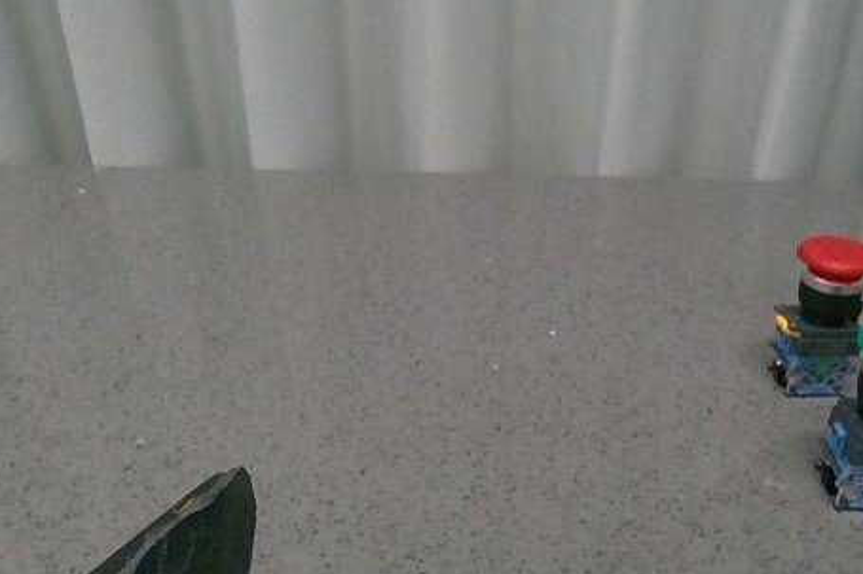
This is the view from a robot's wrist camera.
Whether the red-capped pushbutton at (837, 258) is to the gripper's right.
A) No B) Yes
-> B
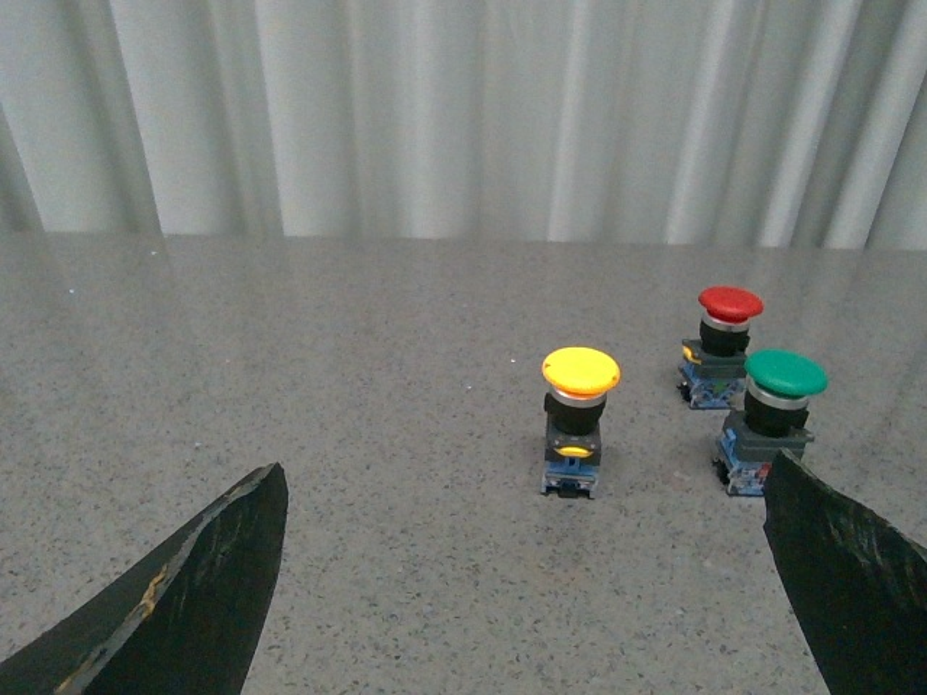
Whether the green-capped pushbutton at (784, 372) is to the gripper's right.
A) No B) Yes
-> B
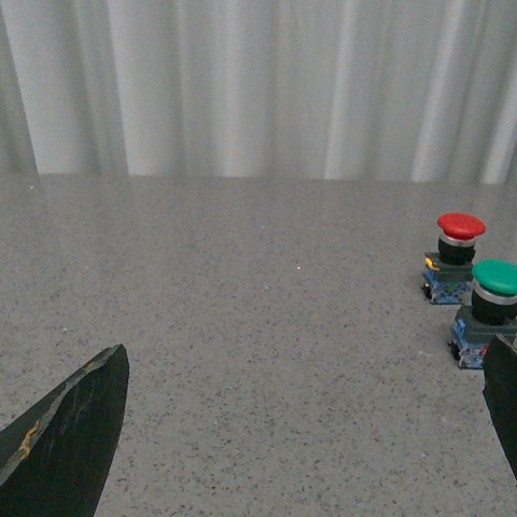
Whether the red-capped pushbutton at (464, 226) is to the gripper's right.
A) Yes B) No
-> A
